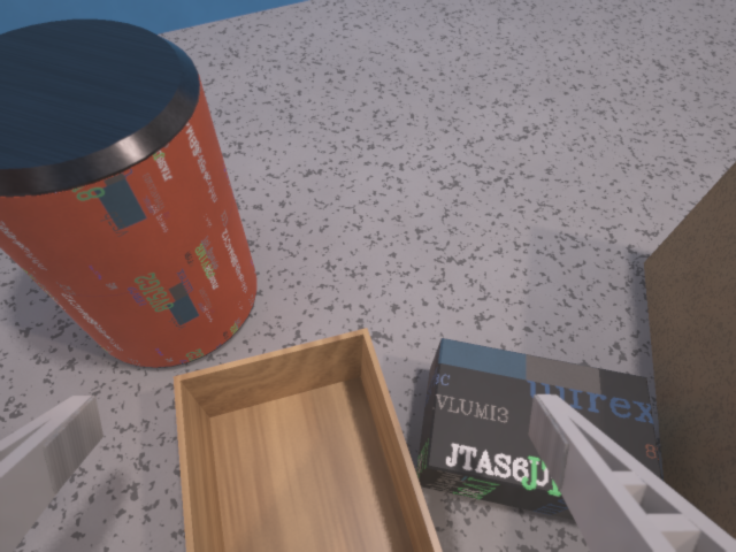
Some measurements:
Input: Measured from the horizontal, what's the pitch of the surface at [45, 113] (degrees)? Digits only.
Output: 0
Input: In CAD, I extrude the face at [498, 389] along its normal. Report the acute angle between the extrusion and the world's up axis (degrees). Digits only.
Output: 0
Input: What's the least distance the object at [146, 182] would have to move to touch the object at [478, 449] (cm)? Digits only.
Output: 8.3
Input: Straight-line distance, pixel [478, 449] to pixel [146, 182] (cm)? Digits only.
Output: 12.8
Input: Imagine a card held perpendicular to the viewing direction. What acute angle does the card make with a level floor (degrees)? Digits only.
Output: 34
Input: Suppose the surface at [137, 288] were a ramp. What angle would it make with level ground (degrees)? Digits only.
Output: 90
